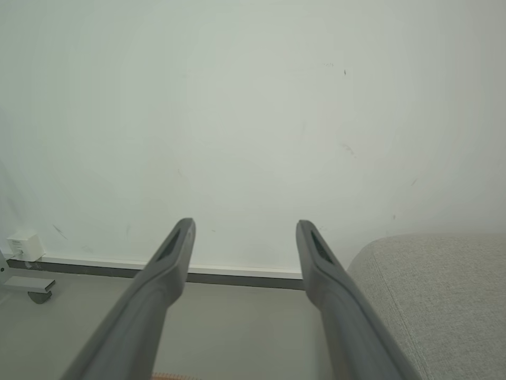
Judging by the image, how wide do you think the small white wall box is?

It's about 3.6 in across.

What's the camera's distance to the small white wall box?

Roughly 33.1 in from the viewpoint.

